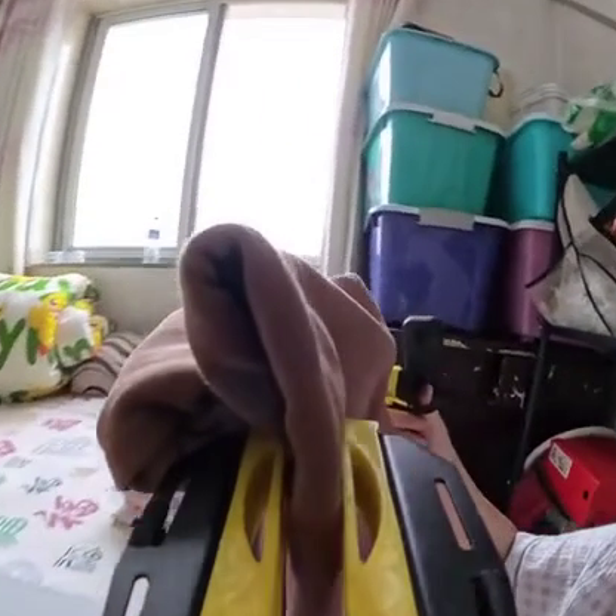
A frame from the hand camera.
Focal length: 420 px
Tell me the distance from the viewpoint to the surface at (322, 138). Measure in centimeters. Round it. In camera coordinates, the surface at (322, 138) has a depth of 206 cm.
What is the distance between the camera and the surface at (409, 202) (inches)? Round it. In this image, the depth of the surface at (409, 202) is roughly 50 in.
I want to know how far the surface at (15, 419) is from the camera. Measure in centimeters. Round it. The distance between the lens and the surface at (15, 419) is 116 cm.
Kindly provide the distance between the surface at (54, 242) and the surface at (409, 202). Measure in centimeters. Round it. Taking depth into account, the surface at (54, 242) and the surface at (409, 202) are 197 cm apart.
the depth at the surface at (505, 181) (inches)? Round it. The distance between the lens and the surface at (505, 181) is 51 in.
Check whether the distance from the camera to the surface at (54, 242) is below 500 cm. Yep.
